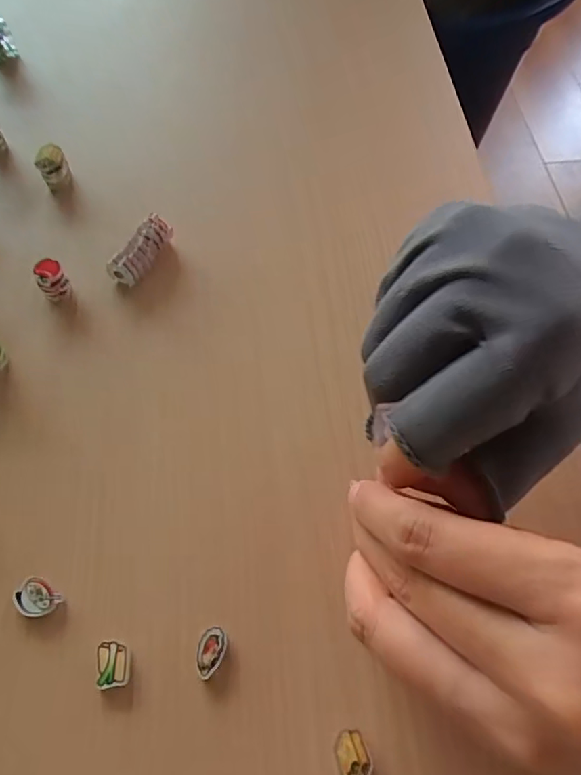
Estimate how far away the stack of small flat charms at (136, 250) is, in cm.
24.9
